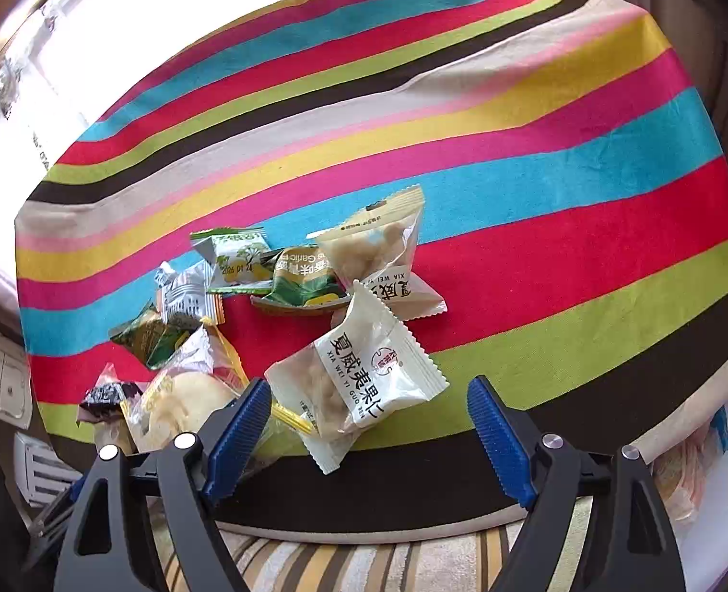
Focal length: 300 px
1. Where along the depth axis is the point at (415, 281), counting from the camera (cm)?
15.8 centimetres.
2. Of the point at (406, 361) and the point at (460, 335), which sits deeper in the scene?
The point at (460, 335).
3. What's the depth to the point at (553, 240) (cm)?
16.1 centimetres.
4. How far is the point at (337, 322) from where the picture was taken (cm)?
16.7 centimetres.
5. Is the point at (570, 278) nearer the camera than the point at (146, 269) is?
Yes.
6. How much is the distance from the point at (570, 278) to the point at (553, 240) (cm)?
2.9 centimetres.
